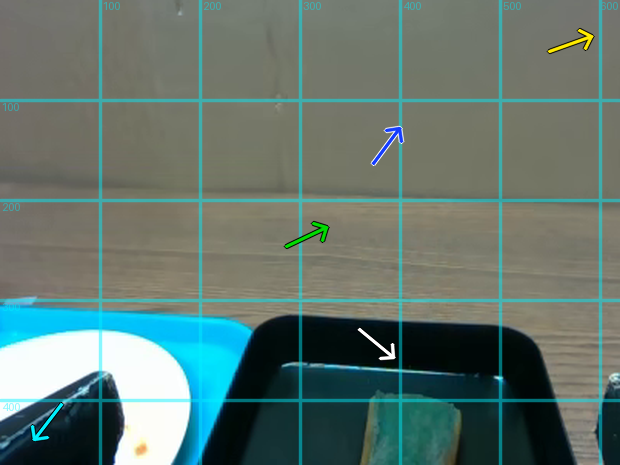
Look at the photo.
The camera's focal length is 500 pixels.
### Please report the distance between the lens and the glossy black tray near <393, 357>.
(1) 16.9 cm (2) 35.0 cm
(2) 35.0 cm

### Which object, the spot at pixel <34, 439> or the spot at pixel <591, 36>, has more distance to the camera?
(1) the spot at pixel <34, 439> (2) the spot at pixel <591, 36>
(2) the spot at pixel <591, 36>

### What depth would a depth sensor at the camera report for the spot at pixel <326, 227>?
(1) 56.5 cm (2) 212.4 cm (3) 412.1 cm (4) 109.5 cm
(1) 56.5 cm

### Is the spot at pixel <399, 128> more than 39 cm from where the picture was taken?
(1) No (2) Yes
(2) Yes

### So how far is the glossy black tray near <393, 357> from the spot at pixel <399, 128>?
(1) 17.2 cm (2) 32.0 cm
(2) 32.0 cm

